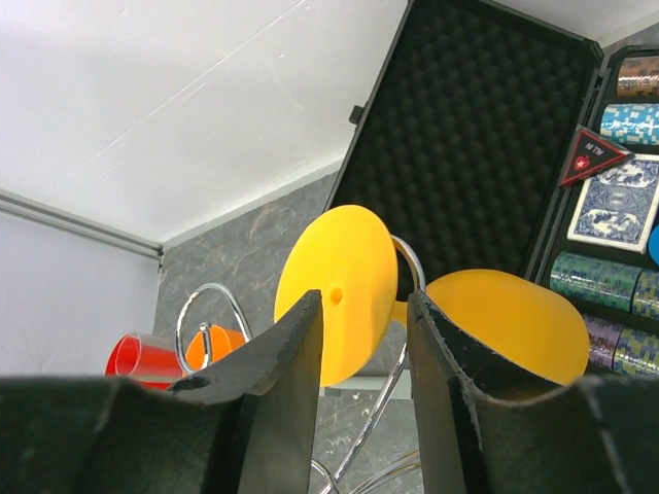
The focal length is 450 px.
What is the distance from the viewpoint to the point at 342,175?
1.409 feet

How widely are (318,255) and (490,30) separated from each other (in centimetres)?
39.1

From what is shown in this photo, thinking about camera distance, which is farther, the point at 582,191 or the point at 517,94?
the point at 517,94

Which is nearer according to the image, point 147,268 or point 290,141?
point 290,141

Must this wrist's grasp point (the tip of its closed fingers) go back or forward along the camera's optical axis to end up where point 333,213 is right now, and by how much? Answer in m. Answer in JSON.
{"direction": "forward", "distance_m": 0.043}

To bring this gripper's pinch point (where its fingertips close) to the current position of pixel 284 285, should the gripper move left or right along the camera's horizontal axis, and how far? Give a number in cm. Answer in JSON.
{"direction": "left", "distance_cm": 3.2}

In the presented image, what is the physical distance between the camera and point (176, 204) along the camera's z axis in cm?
88.1

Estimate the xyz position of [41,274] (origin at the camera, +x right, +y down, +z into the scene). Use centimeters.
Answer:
(-53.2, 5.1, 87.2)

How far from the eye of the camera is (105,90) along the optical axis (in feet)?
2.024

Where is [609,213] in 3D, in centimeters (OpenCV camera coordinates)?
(25.1, -3.0, 37.7)

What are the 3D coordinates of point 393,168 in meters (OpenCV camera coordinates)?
(0.065, -0.078, 0.438)

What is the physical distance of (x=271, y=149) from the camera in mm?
727

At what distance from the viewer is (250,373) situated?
0.081 m

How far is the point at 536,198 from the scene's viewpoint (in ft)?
1.419

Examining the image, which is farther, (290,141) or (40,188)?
(40,188)

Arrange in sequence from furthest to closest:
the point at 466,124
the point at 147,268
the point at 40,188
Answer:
1. the point at 147,268
2. the point at 40,188
3. the point at 466,124

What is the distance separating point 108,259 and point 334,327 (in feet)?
3.055

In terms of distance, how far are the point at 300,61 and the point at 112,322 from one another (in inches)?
26.85

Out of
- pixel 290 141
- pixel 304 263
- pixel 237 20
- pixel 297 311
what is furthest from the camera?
pixel 290 141

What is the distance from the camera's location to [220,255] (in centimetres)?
85.2

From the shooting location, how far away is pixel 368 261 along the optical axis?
16.7 cm

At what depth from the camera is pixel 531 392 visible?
0.220 ft

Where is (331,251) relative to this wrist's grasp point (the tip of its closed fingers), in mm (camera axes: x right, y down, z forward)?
(-11, -15, 36)

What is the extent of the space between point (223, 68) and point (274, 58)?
2.70 inches

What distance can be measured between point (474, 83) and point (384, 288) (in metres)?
0.369

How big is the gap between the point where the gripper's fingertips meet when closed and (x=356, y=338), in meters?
0.019

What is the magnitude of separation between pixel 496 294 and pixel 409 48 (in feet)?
1.038
